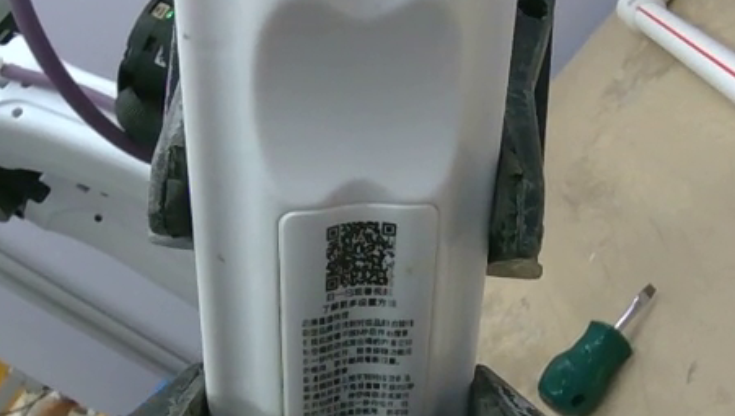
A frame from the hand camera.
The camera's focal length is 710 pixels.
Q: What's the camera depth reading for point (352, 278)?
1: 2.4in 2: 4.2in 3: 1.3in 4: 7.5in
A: 2
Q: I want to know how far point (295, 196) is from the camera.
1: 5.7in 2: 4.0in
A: 2
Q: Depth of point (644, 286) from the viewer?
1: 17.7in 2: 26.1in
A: 1
